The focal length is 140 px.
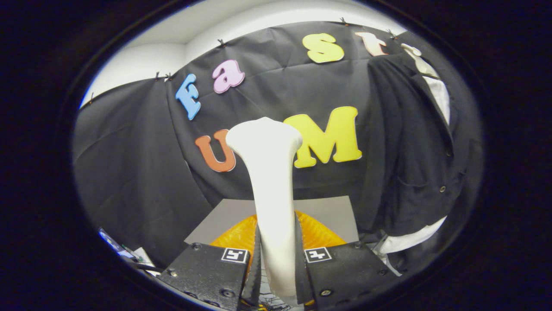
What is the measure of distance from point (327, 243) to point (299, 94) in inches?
23.60

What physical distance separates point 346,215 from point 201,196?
3.169 feet

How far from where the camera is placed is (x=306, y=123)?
0.581 m

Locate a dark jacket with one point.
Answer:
[414,151]

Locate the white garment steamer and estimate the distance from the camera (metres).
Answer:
(271, 185), 0.119 metres

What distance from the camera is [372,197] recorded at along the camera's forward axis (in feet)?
1.981

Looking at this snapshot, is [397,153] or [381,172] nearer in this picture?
[397,153]

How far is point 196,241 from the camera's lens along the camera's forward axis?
0.274 metres

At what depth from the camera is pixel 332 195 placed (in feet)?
2.288

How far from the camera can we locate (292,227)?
10.2cm

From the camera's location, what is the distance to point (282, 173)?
127 mm

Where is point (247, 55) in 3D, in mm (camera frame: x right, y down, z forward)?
(-154, -555, 471)

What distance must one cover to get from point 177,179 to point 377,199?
1.246 metres

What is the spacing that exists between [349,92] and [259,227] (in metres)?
0.630

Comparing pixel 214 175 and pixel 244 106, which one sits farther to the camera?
pixel 214 175

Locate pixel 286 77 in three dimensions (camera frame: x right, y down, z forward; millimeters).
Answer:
(31, -397, 511)

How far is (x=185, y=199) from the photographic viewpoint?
0.770m

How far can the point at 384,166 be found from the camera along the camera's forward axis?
1.734 feet

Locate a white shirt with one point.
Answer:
[437, 93]

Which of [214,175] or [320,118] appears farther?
[214,175]
